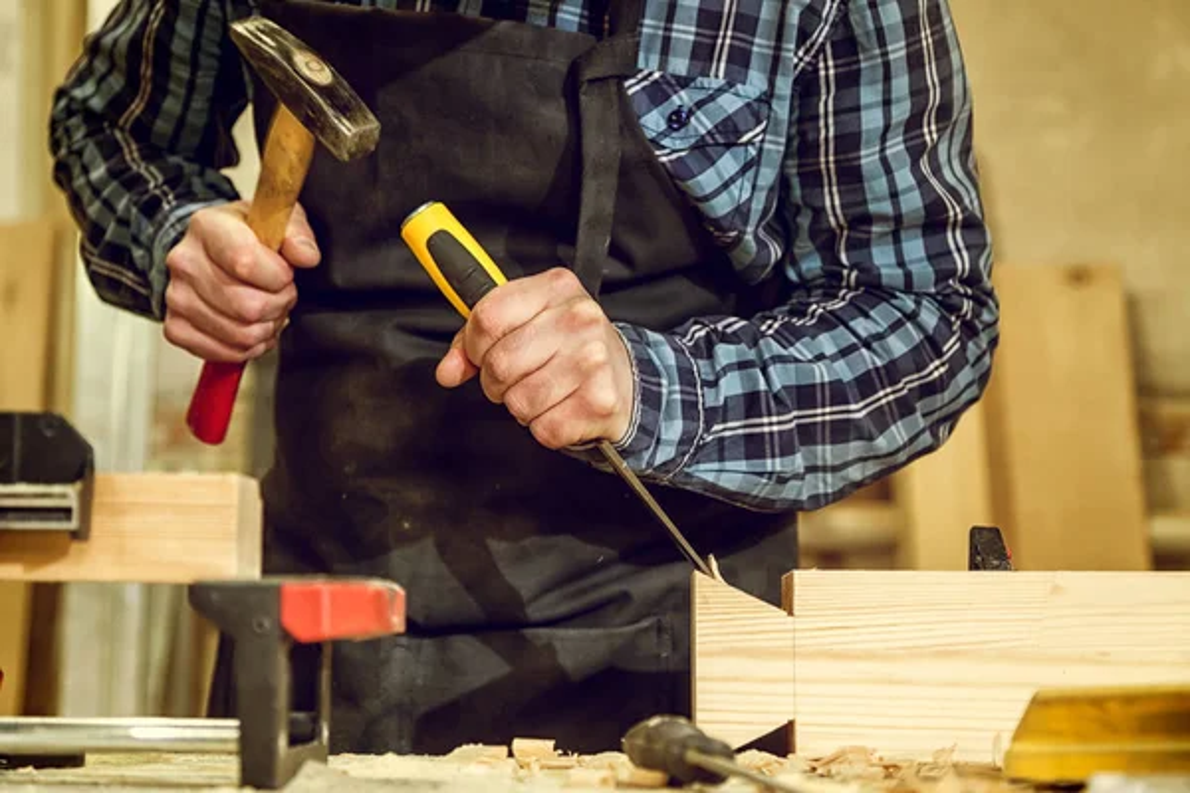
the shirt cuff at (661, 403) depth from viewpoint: 1.293 meters
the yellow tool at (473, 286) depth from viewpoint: 1.256 meters
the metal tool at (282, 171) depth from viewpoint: 1.327 meters
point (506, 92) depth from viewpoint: 1.366 meters
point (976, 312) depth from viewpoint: 1.452 meters
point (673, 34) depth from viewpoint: 1.385 meters
